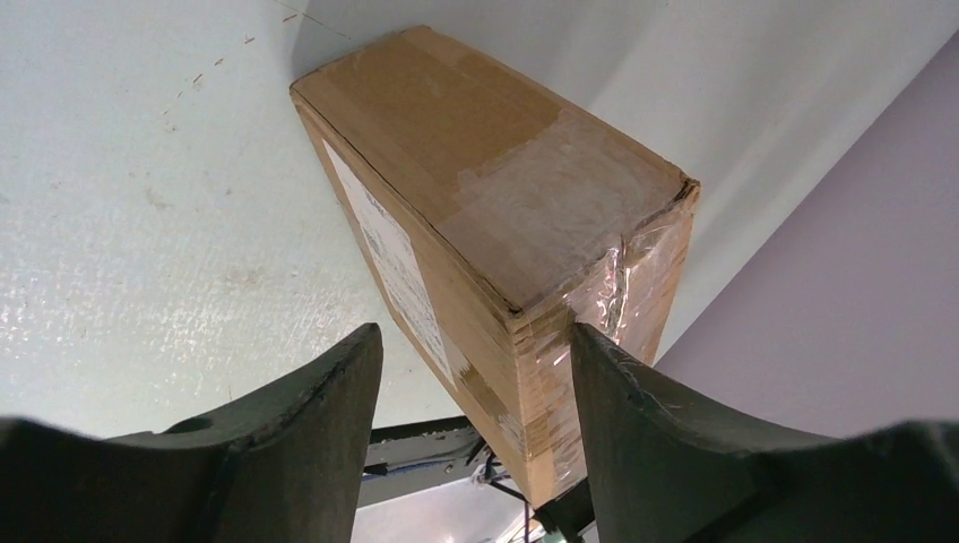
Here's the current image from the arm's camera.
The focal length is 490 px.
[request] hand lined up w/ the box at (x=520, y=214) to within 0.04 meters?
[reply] yep
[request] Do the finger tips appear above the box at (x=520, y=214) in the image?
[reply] nope
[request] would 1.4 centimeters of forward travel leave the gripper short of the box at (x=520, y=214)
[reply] yep
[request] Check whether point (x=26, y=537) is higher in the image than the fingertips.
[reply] nope
